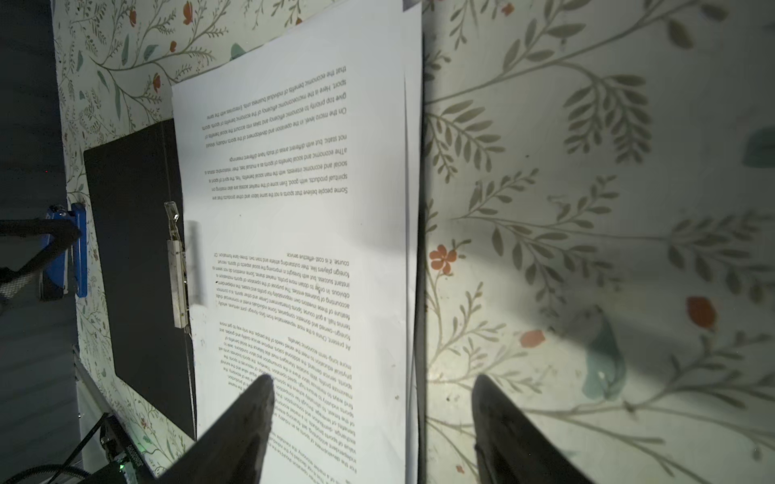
Exchanging the files with the open folder, does the files travel toward the image's left or right side? -> Left
Which would a lidar pulse from the camera bounce back from sooner: the files or the open folder? -> The files
Suppose the files stays put and the open folder gets nudged toward it. Seen from the camera, does the open folder slide left or right? -> Right
Suppose the lens is sharp at the distance of the files. Is the open folder blurry from being in front of the focus or behind the focus? -> Behind the focus
